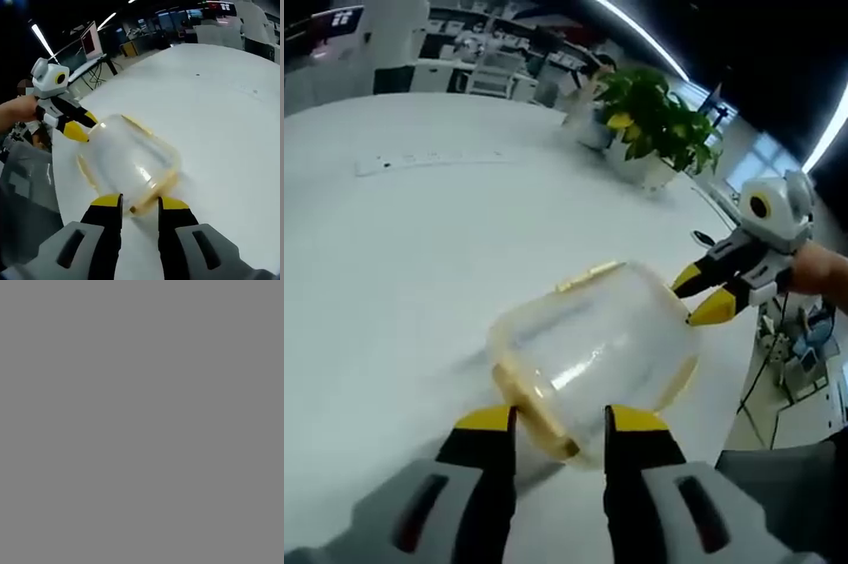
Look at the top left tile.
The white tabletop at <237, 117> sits 0.205 meters from the camera.
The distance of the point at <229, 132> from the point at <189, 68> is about 0.350 meters.
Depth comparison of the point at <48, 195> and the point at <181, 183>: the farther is the point at <48, 195>.
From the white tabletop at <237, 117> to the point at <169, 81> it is 0.264 meters.
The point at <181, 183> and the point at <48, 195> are 0.390 meters apart.
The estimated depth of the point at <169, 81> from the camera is 0.389 meters.
